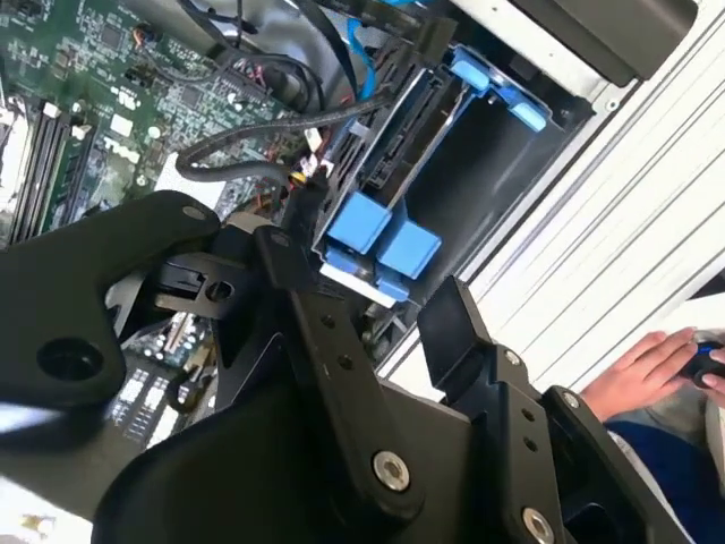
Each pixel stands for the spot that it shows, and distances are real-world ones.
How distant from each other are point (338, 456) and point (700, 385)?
68.5 cm

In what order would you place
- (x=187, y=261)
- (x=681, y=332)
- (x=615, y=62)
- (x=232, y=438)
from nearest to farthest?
(x=232, y=438) < (x=187, y=261) < (x=615, y=62) < (x=681, y=332)

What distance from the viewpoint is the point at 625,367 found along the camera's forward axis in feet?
1.940

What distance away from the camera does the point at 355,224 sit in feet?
0.707

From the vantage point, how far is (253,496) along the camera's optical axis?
6.1cm

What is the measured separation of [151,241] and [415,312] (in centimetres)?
17.7

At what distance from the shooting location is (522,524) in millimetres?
68

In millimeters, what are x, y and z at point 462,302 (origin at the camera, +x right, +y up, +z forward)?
(32, -10, 140)

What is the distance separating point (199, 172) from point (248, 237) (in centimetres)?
7.2

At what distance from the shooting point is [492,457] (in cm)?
8.4

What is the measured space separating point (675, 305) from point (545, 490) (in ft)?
1.460

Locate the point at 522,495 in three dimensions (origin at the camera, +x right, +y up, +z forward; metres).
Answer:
(0.027, -0.037, 0.074)

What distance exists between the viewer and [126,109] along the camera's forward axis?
319mm

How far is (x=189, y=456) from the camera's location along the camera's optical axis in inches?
2.39

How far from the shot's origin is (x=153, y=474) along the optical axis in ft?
0.185

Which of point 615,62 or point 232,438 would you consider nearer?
point 232,438

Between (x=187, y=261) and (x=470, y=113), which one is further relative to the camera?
(x=470, y=113)

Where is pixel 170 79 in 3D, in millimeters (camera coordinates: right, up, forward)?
(-132, 132, 308)

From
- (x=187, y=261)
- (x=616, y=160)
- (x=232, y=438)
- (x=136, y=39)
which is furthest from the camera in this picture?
(x=616, y=160)

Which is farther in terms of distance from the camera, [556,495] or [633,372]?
[633,372]

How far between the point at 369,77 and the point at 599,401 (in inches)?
22.95

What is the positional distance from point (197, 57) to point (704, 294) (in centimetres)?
53.9

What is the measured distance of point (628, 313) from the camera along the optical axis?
0.434 metres
